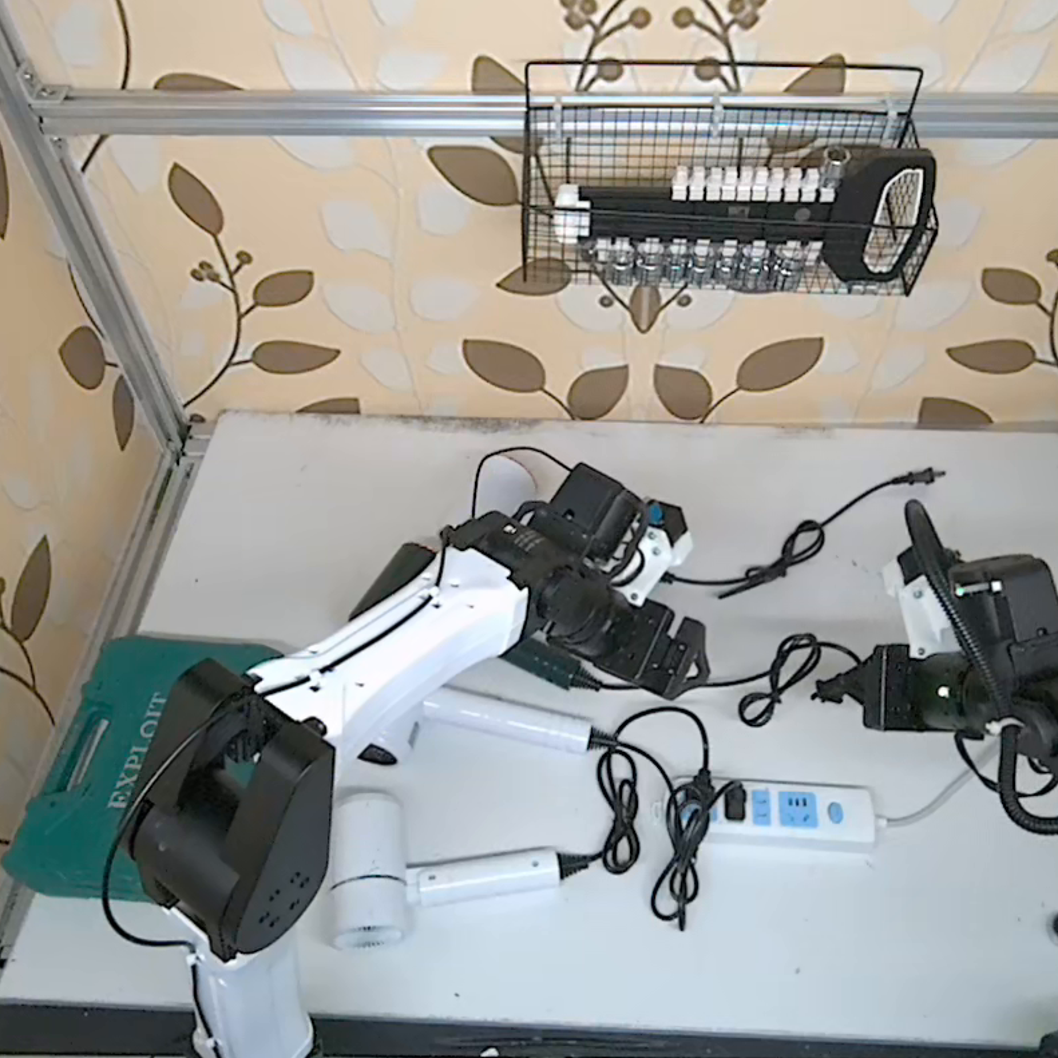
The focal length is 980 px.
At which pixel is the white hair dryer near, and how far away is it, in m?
(372, 890), 0.822 m
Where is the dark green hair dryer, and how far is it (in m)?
(550, 662), 0.978 m
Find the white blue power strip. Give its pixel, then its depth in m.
(804, 813), 0.887 m
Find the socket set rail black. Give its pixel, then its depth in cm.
(866, 210), 85.1 cm
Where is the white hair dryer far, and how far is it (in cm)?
(805, 541), 111.0 cm
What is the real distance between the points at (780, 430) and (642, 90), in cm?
45.9
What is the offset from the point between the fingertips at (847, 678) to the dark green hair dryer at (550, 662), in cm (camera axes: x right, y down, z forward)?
-26.2, 0.3, 12.3
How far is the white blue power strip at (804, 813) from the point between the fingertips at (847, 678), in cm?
13.4
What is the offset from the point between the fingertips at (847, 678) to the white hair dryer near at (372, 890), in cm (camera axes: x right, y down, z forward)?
-40.5, 17.1, -3.4
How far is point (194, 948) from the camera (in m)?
0.542
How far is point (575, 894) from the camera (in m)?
0.871
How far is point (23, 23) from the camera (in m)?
0.897
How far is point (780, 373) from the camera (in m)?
1.207
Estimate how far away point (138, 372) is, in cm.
119.1
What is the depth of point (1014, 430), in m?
1.220
